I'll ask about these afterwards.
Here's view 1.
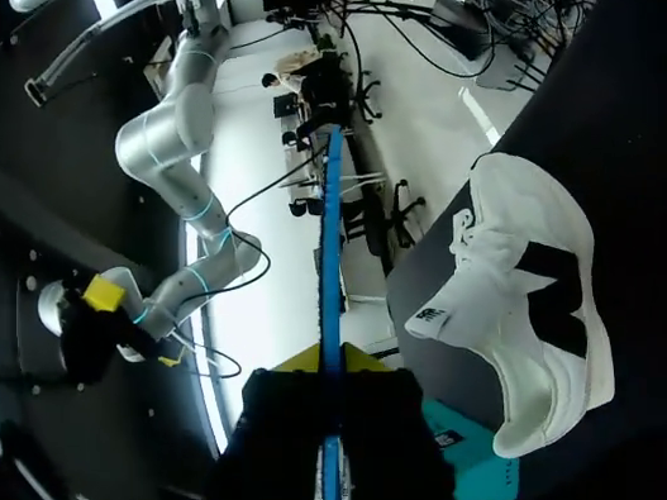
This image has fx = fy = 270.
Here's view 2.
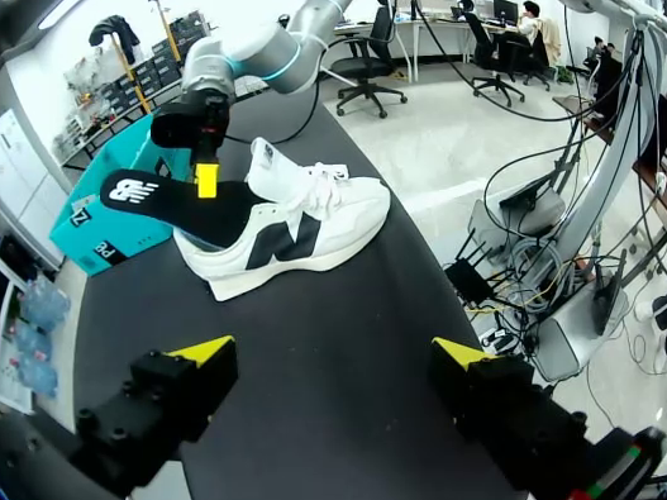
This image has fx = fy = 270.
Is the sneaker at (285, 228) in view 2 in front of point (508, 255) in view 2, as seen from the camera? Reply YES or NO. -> YES
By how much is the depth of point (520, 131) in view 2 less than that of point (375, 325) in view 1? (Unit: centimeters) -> 147
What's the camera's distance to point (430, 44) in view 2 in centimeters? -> 268
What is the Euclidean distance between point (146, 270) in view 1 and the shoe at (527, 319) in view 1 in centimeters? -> 344
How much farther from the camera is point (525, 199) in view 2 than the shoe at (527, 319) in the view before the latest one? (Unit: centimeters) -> 64
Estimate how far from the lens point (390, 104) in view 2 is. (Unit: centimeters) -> 218
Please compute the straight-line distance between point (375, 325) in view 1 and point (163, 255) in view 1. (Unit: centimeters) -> 288
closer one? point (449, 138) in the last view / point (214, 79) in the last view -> point (214, 79) in the last view
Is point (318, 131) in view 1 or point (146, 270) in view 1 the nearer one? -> point (146, 270) in view 1
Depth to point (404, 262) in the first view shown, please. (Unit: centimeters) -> 70
